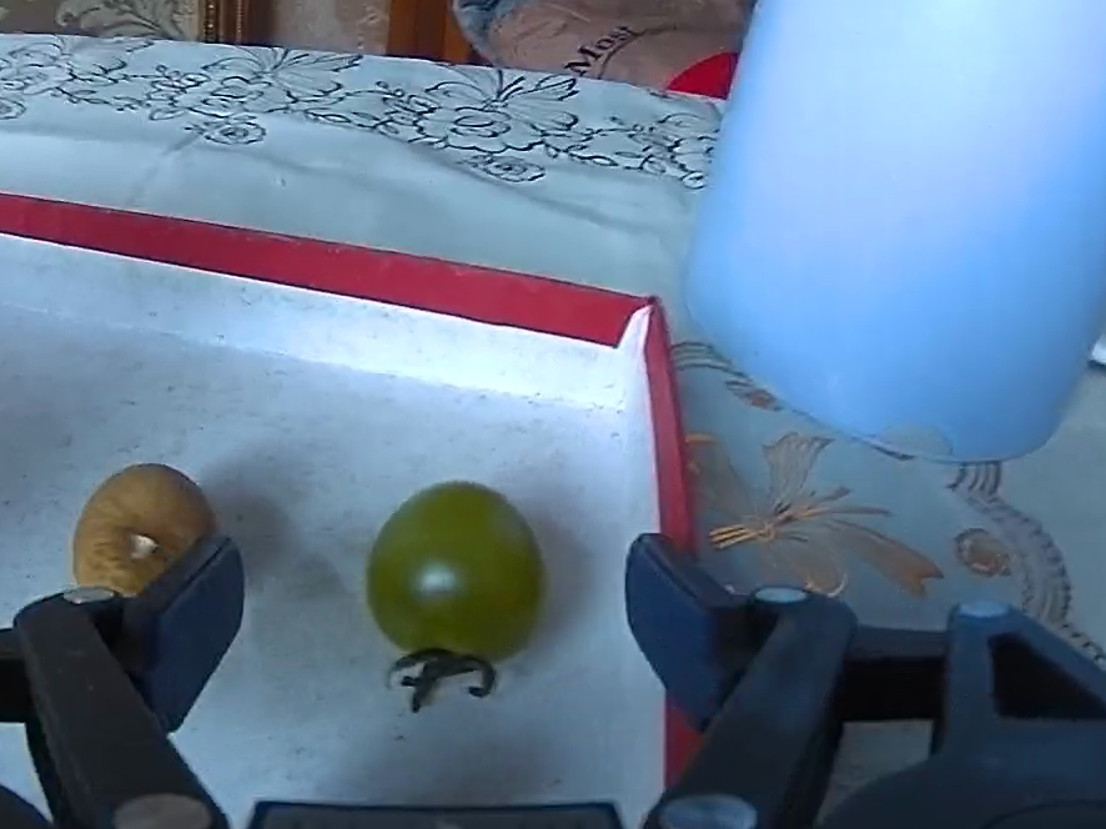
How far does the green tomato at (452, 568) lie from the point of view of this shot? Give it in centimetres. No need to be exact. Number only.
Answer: 16
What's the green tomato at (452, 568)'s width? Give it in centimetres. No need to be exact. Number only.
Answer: 3
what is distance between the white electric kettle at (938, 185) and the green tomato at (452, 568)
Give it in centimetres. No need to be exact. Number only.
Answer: 17
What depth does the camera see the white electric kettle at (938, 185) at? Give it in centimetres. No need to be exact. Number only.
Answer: 22
